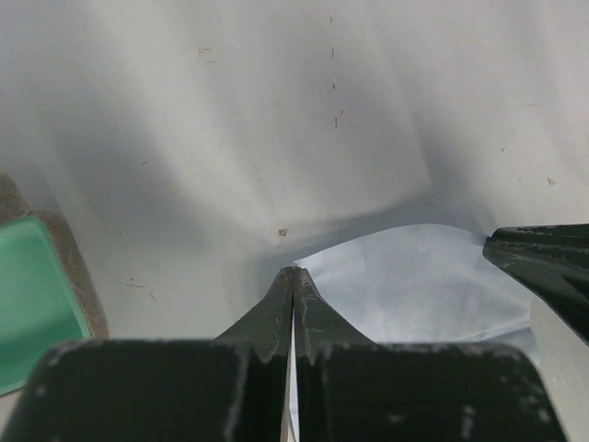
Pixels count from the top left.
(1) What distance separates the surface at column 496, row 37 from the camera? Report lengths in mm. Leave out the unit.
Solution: 175
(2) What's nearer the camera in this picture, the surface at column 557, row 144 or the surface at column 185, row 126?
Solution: surface at column 185, row 126
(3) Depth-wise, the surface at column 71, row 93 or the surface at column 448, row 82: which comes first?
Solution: surface at column 71, row 93
